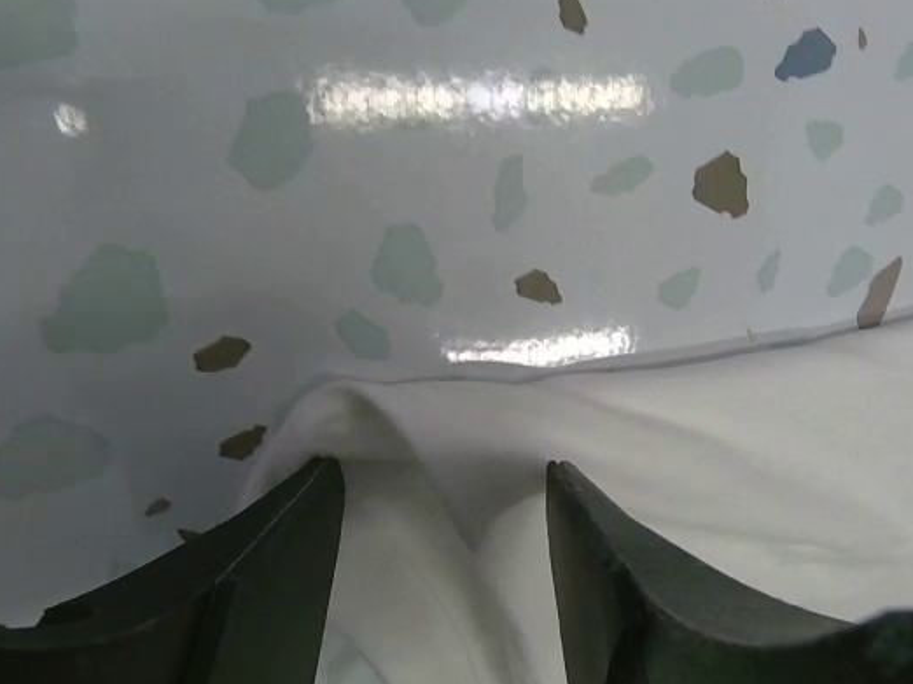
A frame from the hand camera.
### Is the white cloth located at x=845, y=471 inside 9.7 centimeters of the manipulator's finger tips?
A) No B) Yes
A

